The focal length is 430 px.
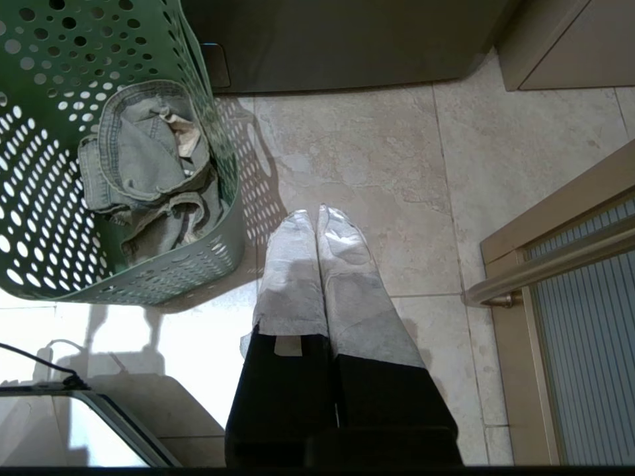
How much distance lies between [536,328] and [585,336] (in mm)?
78

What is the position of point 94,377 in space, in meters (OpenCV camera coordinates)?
(-0.354, 0.220, 0.641)

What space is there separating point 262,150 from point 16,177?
0.389m

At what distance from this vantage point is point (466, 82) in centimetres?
81.7

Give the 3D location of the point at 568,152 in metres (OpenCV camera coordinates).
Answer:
(0.437, -0.150, 0.786)

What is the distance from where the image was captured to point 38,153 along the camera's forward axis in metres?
0.585

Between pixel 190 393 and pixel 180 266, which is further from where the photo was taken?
pixel 190 393

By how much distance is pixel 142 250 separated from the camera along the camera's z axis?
682 millimetres

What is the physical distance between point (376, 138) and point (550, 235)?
0.337 m

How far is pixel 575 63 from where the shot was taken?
74.5 centimetres

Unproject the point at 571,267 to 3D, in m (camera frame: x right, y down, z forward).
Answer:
(0.232, 0.027, 0.414)

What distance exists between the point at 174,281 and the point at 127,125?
298mm

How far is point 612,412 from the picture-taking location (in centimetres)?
46.9

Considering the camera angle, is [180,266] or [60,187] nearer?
[180,266]

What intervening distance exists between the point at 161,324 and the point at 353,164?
0.427 metres

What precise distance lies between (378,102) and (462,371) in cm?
48.3

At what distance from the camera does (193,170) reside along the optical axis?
2.330ft

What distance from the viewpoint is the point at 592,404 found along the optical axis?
49.6 cm

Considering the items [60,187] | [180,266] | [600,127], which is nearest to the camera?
[180,266]

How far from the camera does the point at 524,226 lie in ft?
1.967

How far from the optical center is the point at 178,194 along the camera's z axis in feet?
2.158

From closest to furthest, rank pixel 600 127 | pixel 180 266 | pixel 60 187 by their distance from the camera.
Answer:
1. pixel 180 266
2. pixel 60 187
3. pixel 600 127
